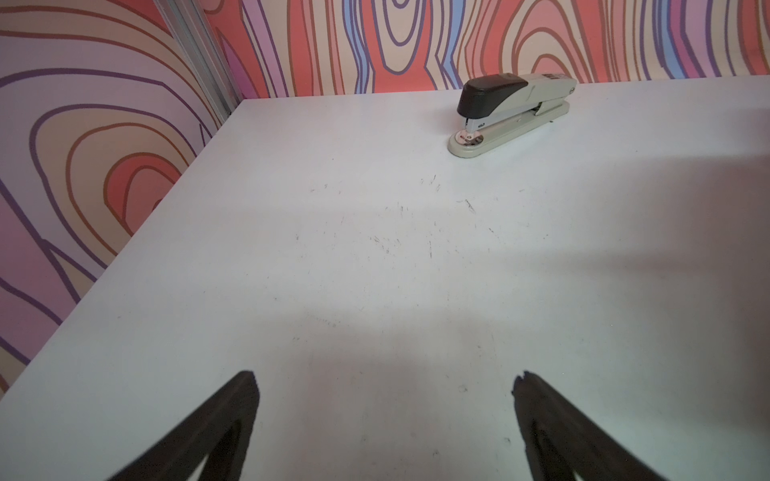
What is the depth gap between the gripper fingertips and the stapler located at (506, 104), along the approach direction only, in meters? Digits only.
0.212
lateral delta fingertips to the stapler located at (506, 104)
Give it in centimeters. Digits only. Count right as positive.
11.1
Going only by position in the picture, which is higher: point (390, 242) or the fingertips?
point (390, 242)
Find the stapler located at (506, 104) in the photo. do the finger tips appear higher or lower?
lower
